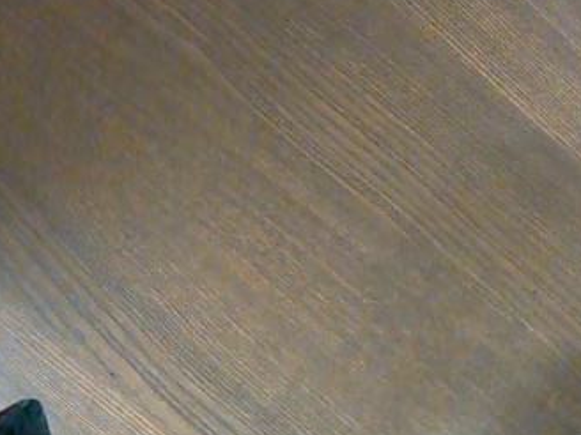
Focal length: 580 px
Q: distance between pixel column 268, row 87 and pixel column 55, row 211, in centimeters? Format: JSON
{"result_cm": 14.2}
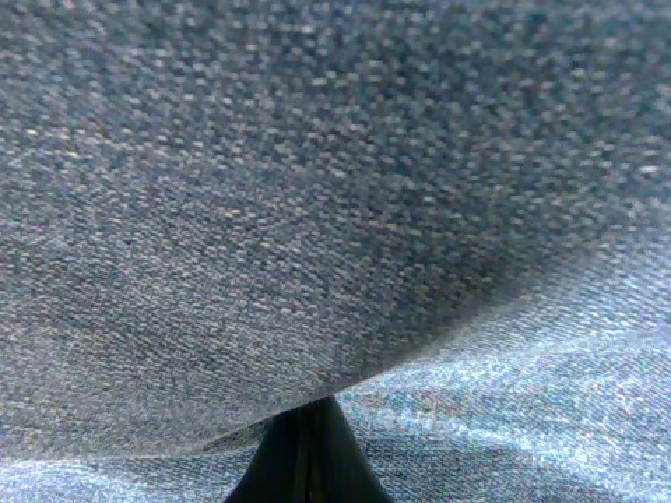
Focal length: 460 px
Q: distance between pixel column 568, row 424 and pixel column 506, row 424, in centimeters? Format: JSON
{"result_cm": 1.2}
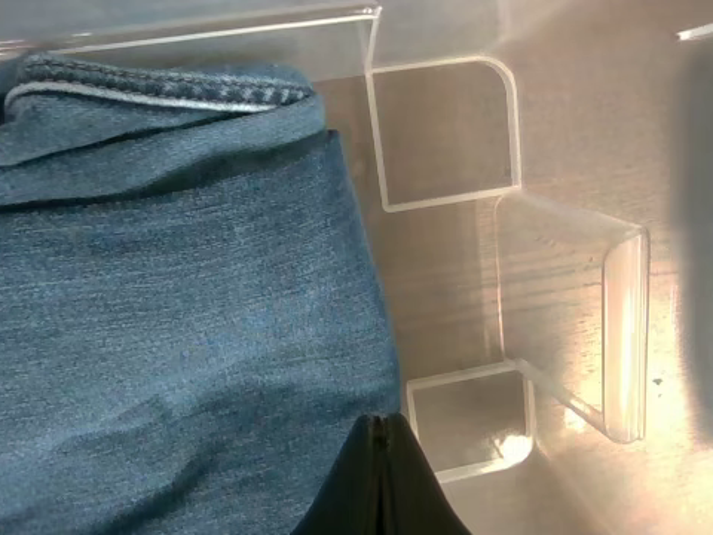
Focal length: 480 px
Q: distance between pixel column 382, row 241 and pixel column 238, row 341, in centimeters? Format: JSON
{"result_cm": 10.0}
